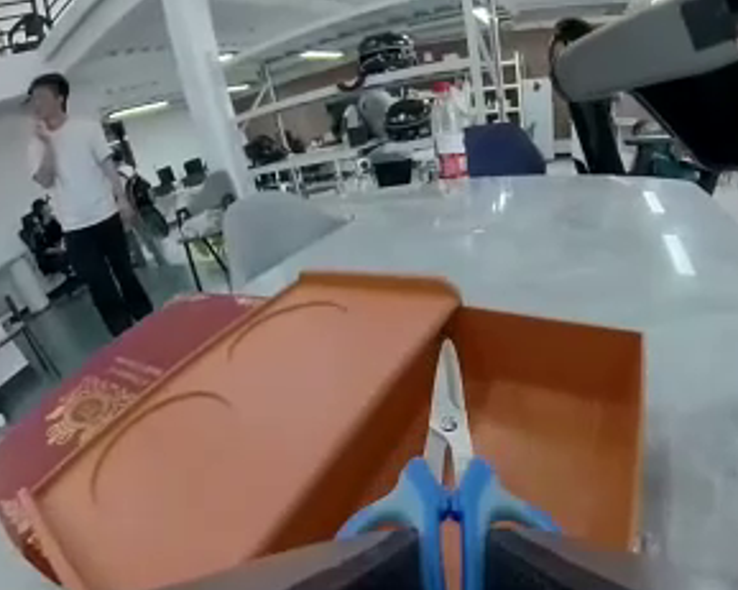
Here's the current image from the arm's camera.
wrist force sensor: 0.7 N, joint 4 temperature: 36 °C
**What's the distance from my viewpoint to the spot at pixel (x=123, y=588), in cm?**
The camera is 11.4 centimetres from the spot at pixel (x=123, y=588).

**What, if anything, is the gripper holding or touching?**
The gripper is holding a pair of scissors with blue handles.

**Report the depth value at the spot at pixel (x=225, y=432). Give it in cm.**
18.2 centimetres from the camera.

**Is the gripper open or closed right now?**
Closed on an object

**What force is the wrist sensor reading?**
The wrist force sensor reads 0.7 N.

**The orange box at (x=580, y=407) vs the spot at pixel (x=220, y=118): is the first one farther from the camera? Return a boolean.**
False

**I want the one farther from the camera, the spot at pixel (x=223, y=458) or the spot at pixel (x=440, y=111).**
The spot at pixel (x=440, y=111) is further away.

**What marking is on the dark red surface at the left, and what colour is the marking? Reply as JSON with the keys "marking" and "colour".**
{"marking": "ornate decorative design", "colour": "gold"}

